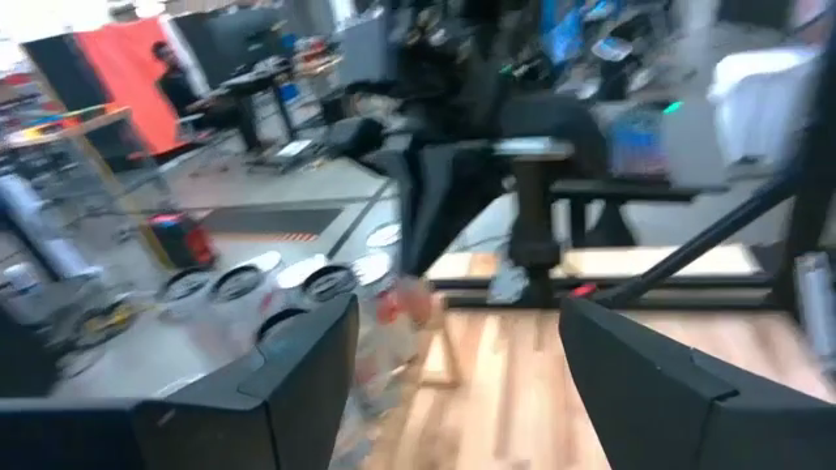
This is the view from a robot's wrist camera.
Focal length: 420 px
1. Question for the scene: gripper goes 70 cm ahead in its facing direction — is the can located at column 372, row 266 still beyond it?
No.
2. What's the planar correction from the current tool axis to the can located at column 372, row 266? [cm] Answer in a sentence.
The in-plane displacement from the gripper axis to the can located at column 372, row 266 amounts to 6.2 cm left and 12.2 cm down.
